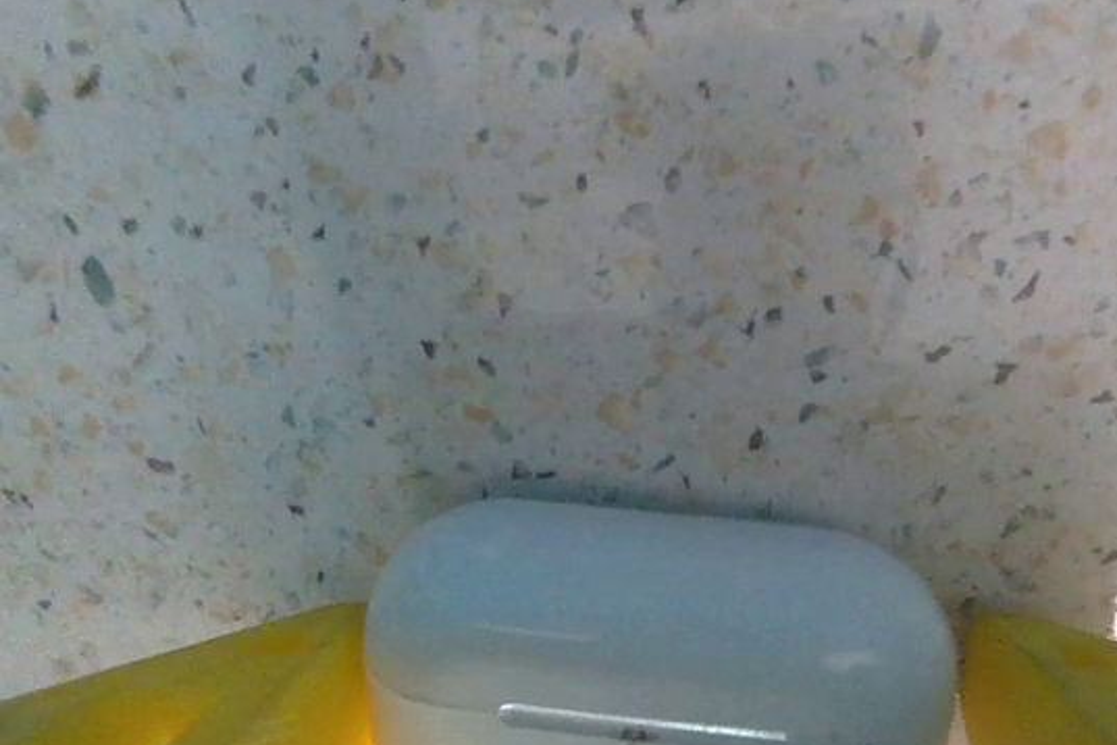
Is the lid wider than a width of 43 millimeters?
no
the move from the white charging case seen at (604, 679) to the lid seen at (533, 614) in camera left/right, up/down, forward/back?
left by 7 millimeters, up by 5 millimeters, forward by 2 millimeters
